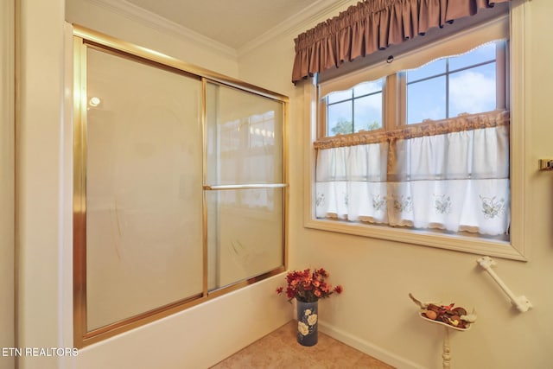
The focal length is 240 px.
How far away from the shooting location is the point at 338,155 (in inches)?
74.8

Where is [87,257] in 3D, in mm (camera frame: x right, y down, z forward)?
(-932, 363, 1204)

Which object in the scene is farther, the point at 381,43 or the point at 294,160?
the point at 294,160

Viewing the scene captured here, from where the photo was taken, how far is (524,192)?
1.13m

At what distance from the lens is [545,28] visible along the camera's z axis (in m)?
1.08

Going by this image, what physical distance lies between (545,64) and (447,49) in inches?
17.6

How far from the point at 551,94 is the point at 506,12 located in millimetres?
473

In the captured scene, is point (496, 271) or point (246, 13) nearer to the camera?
point (496, 271)

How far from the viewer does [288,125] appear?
2.16 meters

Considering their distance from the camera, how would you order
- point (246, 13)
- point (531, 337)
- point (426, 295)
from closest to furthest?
1. point (531, 337)
2. point (426, 295)
3. point (246, 13)

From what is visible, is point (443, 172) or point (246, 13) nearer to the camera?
point (443, 172)

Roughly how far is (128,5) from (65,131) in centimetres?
148

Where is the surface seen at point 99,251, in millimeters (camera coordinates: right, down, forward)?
(-910, 343, 1256)

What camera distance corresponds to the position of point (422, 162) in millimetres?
1483

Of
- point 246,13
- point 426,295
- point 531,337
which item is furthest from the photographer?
point 246,13

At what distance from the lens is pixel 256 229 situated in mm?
2037

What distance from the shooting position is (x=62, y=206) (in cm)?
104

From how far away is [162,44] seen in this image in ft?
7.14

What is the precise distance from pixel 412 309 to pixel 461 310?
29cm

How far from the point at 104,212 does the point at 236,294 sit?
993 mm

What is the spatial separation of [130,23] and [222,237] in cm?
189

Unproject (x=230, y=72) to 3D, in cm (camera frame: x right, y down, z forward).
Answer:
(-50, -123, 266)

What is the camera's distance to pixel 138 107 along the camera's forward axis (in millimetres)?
1387
